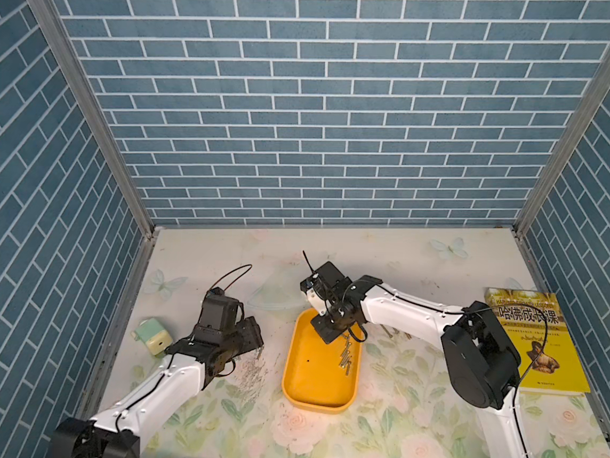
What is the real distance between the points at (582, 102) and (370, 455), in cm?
95.9
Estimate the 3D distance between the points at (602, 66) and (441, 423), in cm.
87.3
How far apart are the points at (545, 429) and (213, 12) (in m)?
1.130
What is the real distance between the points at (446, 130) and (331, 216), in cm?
42.1
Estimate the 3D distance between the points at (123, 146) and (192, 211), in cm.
26.6
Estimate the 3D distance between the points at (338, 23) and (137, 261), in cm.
86.5
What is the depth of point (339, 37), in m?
0.838
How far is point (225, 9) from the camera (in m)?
0.799
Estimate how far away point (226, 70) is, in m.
0.896
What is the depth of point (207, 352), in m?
0.632
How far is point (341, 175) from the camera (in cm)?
112.8
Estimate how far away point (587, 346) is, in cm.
97.5
